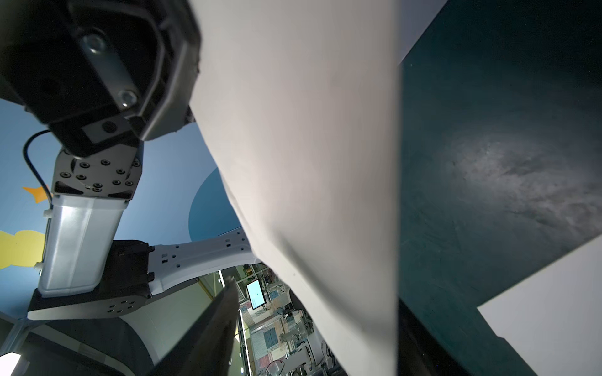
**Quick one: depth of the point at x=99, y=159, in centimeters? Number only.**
20.0

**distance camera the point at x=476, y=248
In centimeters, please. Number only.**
14.4

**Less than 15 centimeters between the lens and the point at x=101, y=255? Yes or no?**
No

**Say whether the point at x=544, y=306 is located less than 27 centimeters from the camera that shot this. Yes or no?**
Yes

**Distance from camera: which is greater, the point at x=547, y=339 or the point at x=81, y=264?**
point at x=81, y=264

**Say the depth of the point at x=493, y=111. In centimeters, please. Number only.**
11.2

